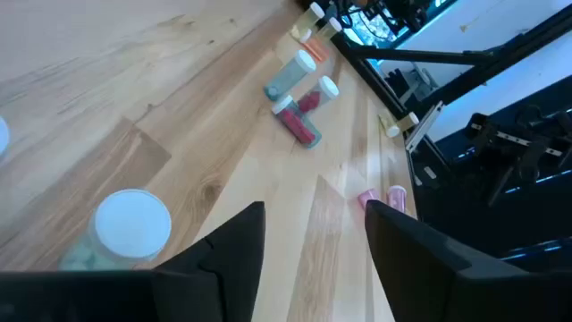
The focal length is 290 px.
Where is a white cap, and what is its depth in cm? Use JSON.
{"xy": [131, 219], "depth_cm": 10.3}
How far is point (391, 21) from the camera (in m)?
0.662
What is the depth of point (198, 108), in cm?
24.7
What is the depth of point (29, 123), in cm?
15.0
